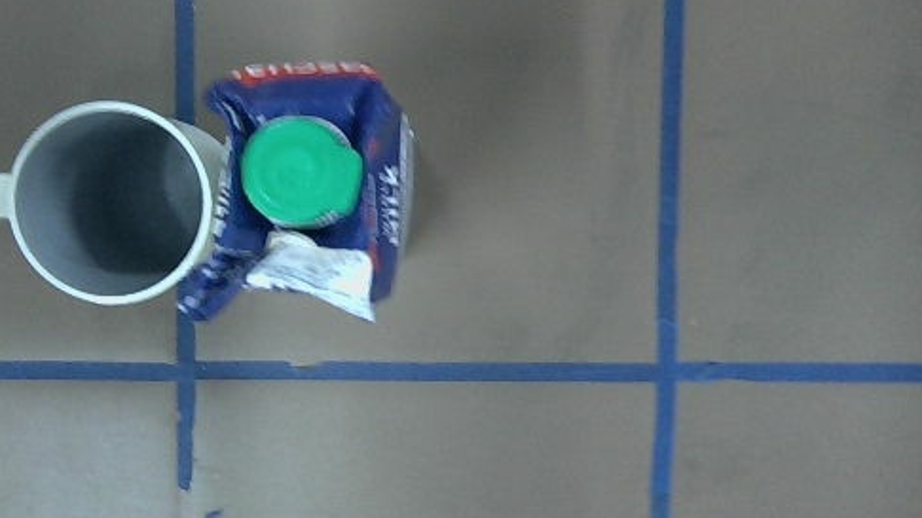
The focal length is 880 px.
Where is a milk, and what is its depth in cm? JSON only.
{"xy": [302, 188], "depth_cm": 25.0}
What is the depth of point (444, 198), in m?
0.442
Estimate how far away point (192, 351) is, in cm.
45.4
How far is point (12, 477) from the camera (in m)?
0.464
